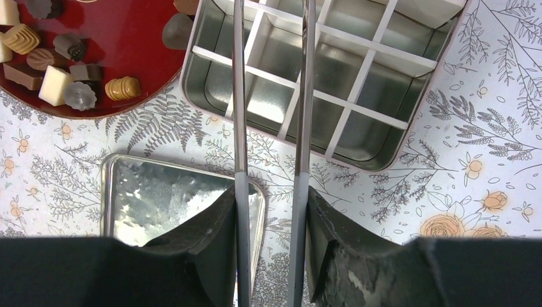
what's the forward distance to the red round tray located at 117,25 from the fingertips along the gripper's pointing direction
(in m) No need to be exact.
0.19 m.
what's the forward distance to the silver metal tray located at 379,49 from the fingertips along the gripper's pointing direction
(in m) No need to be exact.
0.11 m.
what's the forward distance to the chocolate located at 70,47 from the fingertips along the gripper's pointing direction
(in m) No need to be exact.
0.17 m.
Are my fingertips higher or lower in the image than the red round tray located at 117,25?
Lower.
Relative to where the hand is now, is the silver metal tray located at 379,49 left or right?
Right.
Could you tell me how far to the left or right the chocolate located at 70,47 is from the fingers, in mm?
Left by 194 mm.
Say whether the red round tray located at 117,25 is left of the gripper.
Yes.
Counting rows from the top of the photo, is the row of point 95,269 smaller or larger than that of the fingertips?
Larger.
